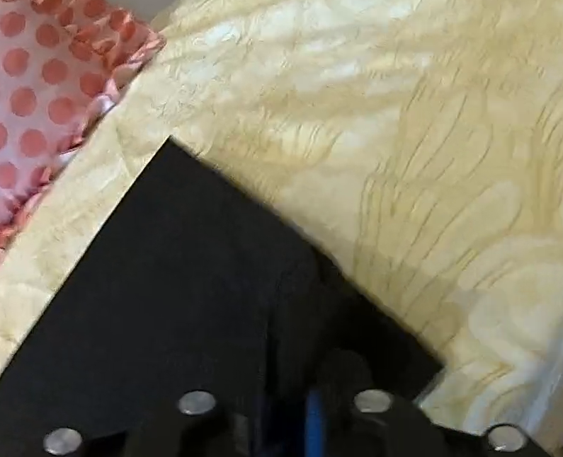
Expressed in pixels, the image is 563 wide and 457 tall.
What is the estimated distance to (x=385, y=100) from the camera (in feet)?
0.527

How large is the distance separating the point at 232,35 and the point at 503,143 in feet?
0.754

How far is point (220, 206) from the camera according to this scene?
18.3 centimetres

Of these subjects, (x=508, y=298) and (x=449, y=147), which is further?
(x=449, y=147)

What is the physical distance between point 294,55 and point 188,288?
13.6 centimetres

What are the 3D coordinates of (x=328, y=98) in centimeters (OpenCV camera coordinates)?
(2.1, -5.6, 18.3)

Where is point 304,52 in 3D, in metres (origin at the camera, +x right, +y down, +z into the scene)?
(0.012, -0.093, 0.217)

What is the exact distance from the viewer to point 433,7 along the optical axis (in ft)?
0.569

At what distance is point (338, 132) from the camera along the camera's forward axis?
6.58 inches

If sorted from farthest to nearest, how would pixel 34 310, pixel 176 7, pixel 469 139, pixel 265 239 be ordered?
pixel 176 7, pixel 34 310, pixel 265 239, pixel 469 139

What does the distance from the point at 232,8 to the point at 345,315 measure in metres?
0.292

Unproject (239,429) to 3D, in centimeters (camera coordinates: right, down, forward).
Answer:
(-0.8, 3.8, 7.6)

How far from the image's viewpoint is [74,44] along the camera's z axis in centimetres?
38.6

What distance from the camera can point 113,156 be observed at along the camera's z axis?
0.302 metres

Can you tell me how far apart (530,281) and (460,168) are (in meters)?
0.043

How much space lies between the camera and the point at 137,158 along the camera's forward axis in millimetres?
273

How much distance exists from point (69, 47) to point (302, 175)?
0.352m

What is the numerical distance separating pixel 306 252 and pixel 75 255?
186 millimetres

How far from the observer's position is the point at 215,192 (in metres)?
0.188

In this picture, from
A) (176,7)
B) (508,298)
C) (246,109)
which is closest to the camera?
(508,298)

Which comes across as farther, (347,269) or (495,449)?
(347,269)

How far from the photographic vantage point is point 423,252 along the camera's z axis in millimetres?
120

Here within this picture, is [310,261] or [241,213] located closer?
[310,261]
